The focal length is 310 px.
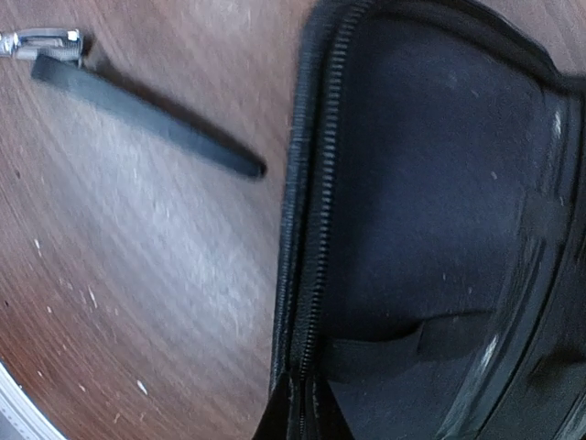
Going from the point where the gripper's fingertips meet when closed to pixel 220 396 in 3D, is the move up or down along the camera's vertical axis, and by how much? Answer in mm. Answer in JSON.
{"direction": "down", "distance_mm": 40}

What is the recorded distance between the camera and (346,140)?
10.9 centimetres

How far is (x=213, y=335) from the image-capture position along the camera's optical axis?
13.3cm

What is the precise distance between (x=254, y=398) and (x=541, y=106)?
0.193m

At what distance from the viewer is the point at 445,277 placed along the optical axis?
0.118 m

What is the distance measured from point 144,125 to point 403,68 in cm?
10.1

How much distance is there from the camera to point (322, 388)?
7.8 cm

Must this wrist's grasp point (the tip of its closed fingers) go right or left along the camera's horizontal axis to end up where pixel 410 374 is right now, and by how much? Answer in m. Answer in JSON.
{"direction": "right", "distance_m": 0.053}

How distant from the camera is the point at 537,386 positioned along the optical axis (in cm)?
12.2

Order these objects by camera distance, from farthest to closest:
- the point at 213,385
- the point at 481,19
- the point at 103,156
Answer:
the point at 213,385 > the point at 103,156 > the point at 481,19

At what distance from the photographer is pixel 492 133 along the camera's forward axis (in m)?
0.103

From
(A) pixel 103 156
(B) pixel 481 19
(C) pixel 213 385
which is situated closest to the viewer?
(B) pixel 481 19

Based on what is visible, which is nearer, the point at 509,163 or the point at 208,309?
the point at 509,163

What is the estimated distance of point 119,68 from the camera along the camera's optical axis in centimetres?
10.9

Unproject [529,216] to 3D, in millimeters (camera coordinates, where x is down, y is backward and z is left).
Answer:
(-1, -109, -101)

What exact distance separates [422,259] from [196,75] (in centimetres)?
11.5

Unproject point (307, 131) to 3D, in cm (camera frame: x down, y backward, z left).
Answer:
(-3.0, -10.6, -0.3)

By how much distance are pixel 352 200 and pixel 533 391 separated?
159mm

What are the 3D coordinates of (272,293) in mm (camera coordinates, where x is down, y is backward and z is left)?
(31, -124, 10)

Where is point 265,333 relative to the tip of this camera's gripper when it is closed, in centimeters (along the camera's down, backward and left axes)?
(-0.4, -3.7, 1.5)

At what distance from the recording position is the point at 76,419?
175 mm

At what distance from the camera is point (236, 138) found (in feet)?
0.367

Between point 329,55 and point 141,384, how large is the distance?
0.193 metres

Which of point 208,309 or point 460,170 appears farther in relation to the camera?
point 208,309

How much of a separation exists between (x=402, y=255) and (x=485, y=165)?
5.0 cm

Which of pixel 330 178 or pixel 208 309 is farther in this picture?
pixel 208 309

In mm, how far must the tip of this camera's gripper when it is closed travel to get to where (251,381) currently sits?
58
